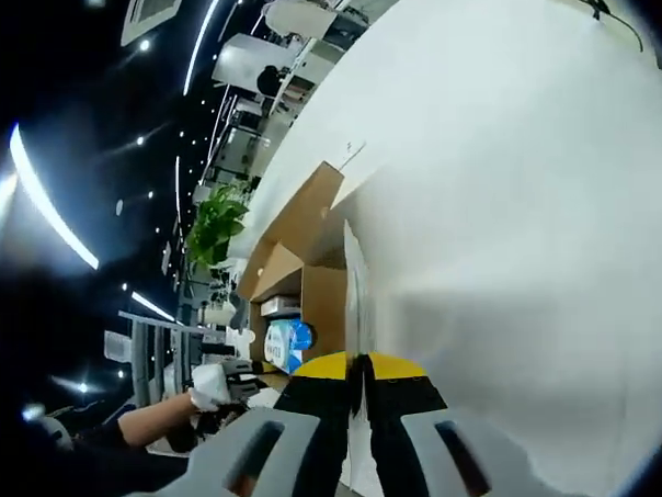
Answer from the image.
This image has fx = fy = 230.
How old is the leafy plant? The photo can't tell us the plant's age.
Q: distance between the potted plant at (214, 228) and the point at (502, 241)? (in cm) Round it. 86 cm
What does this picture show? A gripper with yellow-and-black fingertips is over a white surface near an open cardboard box with items inside, in a dark-ceilinged room with strip lights and a green plant.
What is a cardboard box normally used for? It is normally used for storing, packing or shipping things.
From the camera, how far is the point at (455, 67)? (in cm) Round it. 23 cm
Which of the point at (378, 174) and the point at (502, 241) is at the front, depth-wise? The point at (502, 241)
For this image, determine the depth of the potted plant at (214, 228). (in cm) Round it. 78 cm
